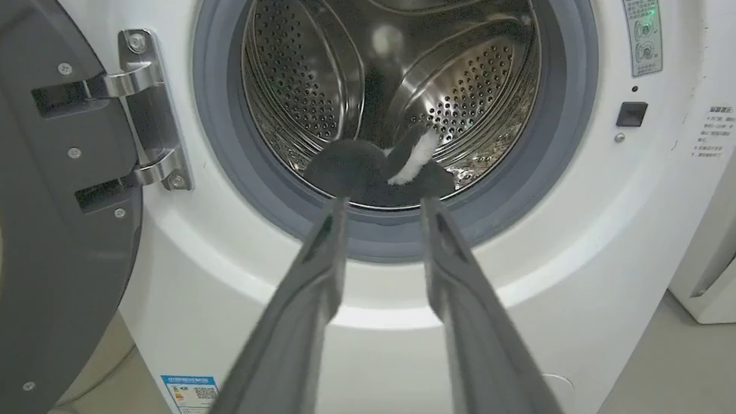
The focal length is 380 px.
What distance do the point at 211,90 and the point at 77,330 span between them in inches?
8.94

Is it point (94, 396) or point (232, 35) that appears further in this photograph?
point (94, 396)

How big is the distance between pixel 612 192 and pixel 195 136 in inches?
15.67

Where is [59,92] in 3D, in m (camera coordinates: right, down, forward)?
(-0.214, -0.079, 0.261)

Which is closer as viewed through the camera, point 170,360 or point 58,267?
point 58,267

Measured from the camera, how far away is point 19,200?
257mm

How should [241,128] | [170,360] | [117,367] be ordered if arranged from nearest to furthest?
[241,128] < [170,360] < [117,367]

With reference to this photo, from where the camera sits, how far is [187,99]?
1.061 ft

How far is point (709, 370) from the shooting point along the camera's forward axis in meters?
0.618

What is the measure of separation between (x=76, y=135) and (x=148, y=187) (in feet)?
0.323

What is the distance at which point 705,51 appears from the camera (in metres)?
0.260

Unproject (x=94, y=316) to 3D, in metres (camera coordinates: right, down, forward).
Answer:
(-0.229, 0.091, 0.326)

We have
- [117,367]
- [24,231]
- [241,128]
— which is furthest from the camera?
[117,367]

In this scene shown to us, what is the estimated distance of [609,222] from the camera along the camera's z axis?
0.358 meters

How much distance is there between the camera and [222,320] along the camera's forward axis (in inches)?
17.23

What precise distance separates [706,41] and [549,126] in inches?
5.17

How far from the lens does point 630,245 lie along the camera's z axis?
360mm

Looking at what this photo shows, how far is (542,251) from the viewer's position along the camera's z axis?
0.396 metres

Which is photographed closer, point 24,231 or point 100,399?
point 24,231

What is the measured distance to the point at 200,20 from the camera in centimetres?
28.8

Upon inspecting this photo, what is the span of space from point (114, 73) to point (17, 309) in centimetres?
19.1

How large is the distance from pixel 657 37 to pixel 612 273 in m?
0.234

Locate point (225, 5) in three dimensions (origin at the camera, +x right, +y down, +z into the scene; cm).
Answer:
(-10.9, -15.3, 28.0)
